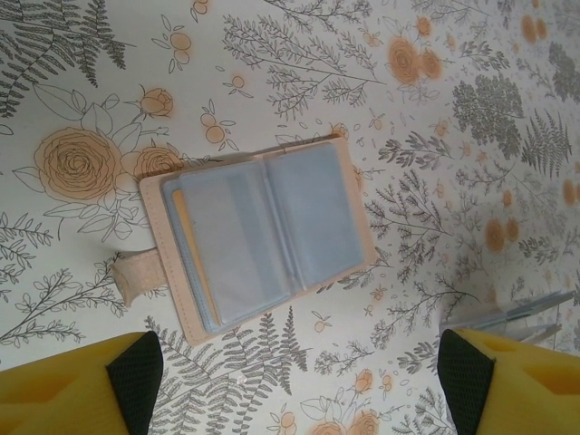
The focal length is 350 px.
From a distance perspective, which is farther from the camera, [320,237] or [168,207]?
[320,237]

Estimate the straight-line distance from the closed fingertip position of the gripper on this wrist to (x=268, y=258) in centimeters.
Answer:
14.1

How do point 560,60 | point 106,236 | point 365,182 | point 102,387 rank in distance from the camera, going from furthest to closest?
point 560,60
point 365,182
point 106,236
point 102,387

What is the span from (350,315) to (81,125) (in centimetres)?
22.4

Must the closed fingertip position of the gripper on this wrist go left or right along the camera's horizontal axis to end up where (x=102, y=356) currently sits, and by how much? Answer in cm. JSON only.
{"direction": "left", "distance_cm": 4.3}

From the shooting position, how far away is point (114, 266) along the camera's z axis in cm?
19.3

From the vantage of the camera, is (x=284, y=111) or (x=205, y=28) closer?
(x=205, y=28)

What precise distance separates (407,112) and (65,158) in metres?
0.281

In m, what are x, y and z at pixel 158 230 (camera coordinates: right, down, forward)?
(-0.078, 0.007, 0.204)

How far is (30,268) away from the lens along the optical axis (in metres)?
0.174

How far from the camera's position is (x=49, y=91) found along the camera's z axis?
183 millimetres

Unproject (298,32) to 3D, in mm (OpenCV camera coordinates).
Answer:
(4, -144, 272)

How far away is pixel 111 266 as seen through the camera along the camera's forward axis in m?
0.193

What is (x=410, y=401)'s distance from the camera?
0.310 m

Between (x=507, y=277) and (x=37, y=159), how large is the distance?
0.458 m

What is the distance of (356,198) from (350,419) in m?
0.172

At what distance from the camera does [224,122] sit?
9.21 inches

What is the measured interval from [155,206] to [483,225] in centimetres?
34.5

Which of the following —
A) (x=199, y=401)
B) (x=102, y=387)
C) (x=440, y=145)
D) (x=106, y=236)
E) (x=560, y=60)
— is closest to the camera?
(x=102, y=387)

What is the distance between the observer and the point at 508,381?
64 millimetres

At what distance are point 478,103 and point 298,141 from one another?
0.258m

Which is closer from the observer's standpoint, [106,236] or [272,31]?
[106,236]

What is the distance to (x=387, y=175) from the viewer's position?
0.313 meters

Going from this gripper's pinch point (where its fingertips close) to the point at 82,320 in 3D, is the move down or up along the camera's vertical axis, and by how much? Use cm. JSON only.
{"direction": "down", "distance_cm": 2.0}

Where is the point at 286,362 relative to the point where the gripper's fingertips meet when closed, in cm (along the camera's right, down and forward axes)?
(-0.6, 6.7, 15.4)

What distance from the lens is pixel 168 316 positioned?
208mm

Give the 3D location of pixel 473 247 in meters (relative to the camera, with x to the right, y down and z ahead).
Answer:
(0.193, 0.032, 0.376)
